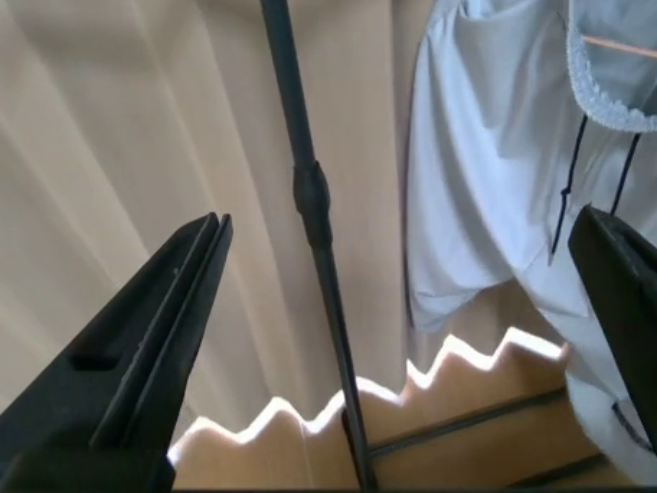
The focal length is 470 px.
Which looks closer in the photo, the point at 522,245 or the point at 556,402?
the point at 522,245

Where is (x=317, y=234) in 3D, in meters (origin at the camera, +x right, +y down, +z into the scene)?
(-0.012, -0.014, 0.552)

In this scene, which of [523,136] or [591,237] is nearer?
[591,237]

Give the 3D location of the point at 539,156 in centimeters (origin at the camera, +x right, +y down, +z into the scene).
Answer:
(27.4, -11.7, 59.5)

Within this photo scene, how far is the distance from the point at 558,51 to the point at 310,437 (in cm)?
96.7

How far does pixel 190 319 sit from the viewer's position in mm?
162

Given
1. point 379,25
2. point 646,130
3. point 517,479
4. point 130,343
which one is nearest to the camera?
point 130,343

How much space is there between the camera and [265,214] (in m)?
0.75

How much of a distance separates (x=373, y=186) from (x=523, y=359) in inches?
28.04

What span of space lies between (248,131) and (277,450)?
79.3 cm

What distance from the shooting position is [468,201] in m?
0.69

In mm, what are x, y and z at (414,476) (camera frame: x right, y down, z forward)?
(190, 513, 1034)

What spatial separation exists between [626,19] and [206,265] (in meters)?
0.53

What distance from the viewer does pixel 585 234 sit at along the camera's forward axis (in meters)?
0.17

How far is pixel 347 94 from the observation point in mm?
657

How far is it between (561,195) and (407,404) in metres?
0.73

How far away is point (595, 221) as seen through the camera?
16.6 centimetres

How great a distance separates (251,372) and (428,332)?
1.324ft

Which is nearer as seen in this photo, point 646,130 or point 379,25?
point 646,130

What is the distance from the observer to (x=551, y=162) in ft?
1.93

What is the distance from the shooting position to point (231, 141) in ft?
2.14

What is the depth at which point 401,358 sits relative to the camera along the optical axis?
42.80 inches

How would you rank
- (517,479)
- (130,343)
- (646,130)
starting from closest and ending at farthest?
(130,343) → (646,130) → (517,479)
